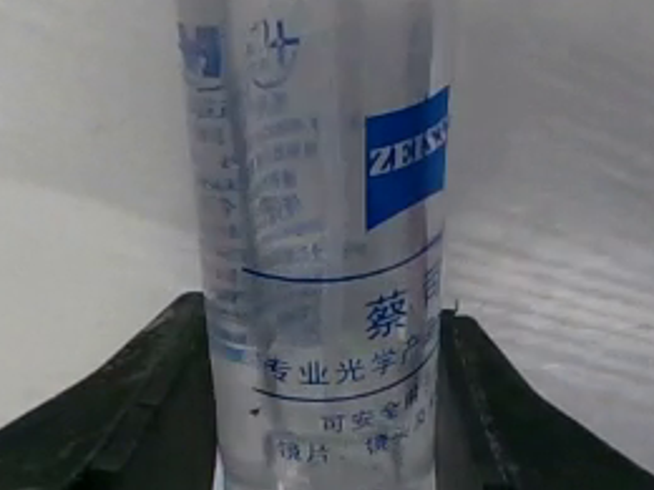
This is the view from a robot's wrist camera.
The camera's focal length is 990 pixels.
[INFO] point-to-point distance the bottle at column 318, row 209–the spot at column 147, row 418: 3 cm
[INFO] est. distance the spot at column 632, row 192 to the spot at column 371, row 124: 7 cm
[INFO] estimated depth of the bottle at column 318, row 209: 12 cm
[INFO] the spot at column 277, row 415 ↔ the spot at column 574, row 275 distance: 6 cm
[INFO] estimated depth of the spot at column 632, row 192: 16 cm
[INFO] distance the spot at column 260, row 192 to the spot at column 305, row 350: 2 cm
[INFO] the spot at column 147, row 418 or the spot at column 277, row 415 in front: the spot at column 147, row 418
